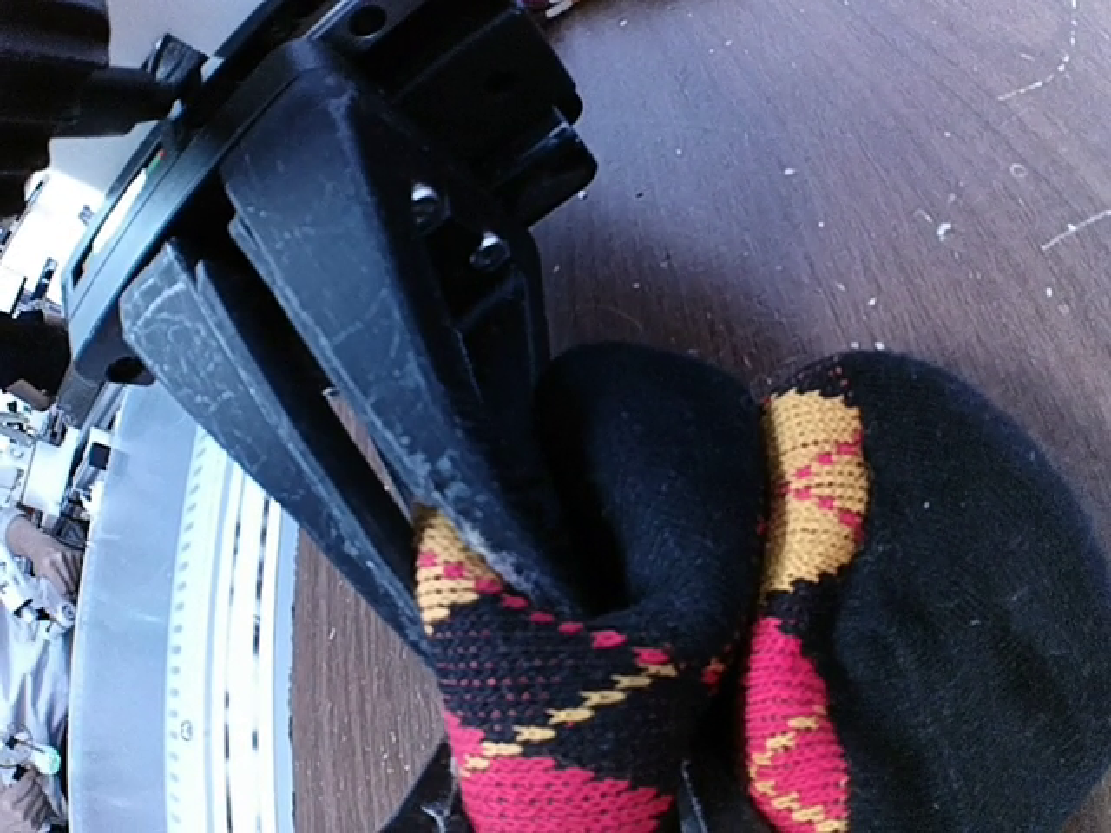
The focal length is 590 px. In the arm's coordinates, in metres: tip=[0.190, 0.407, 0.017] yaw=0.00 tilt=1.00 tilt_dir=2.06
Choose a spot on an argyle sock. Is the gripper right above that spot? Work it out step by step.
Argyle sock: pixel (927, 686)
Spot straight below the gripper: (613, 723)
Gap right in the image ~ 0.059 m
Gap up in the image ~ 0.004 m
Image right, in the arm's axes = (cos(yaw), sin(yaw)) = (cos(0.00), sin(0.00)) = (1.000, 0.000)
Image up, in the arm's axes = (-sin(yaw), cos(yaw)) = (0.000, 1.000)
Move = gap right * image right + gap up * image up = 0.059 * (1.000, 0.000) + 0.004 * (0.000, 1.000) = (0.059, 0.004) m
Goal = tip + move = (0.190, 0.407) + (0.059, 0.004) = (0.249, 0.411) m
Distance to move = sqrt(0.059**2 + 0.004**2) = 0.059 m
Lined up (within 0.02 m)? 0.059 >= 0.02, so no
